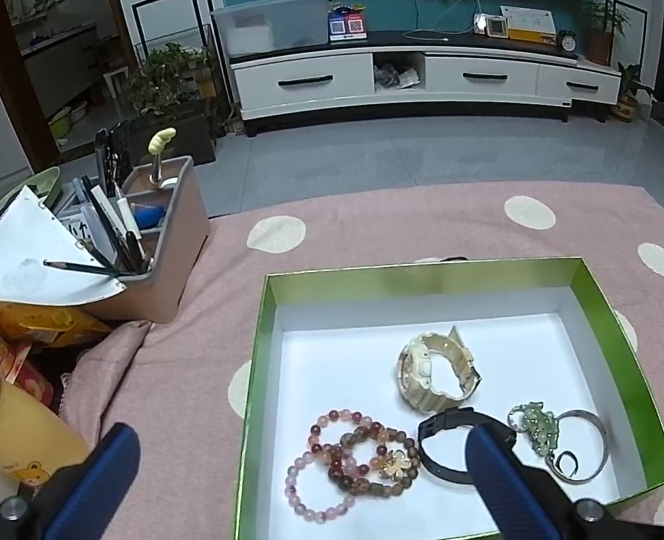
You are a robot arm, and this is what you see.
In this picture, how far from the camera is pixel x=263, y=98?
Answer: 1.65 m
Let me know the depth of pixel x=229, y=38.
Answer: 1.46 m
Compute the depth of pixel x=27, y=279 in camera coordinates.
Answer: 0.32 m
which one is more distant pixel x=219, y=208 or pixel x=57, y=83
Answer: pixel x=57, y=83
